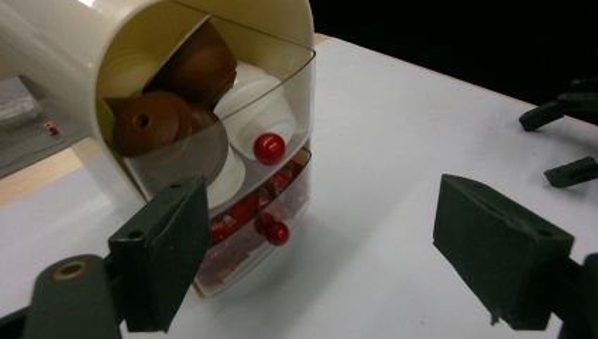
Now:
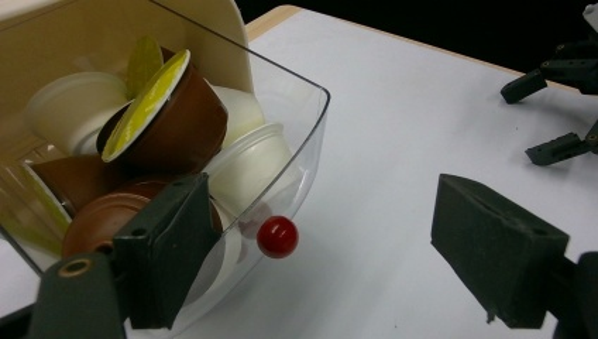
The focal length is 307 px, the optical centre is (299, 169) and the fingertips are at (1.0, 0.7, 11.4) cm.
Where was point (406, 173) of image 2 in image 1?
[428, 184]
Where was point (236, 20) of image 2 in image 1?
[308, 27]
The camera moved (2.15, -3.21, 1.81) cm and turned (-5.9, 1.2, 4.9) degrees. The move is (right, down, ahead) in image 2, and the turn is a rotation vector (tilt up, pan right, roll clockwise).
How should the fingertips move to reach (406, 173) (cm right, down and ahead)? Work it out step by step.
Match in image 1: (428, 184)
Lens distortion: small
With the camera's turn undone = (428, 184) rotated by (5.9, -1.2, -4.9) degrees = (420, 142)
Disparity in y = 142 − 173 = -31 px
Pixels from centre = 142 − 169 = -27 px
Depth = (focal length × move down − pixels from centre × move ahead) ÷ disparity = (307 × (-3.21) − (-27) × 1.81) ÷ (-31) = (-985.47 − (-48.87)) ÷ (-31) = -936.6 ÷ (-31) = 30.2 cm
Right of the camera = (x − centre x) × depth ÷ focal length = (406 − 299) × 30.2 ÷ 307 = 10.5 cm
Down from the camera = (y − centre y) × depth ÷ focal length = (173 − 169) × 30.2 ÷ 307 = 0.4 cm
From the fingertips = (right, down, depth) − fingertips = (10.5, 0.4, 30.2) − (1.0, 0.7, 11.4) = (9.5, -0.3, 18.8) cm
Between the fingers? no
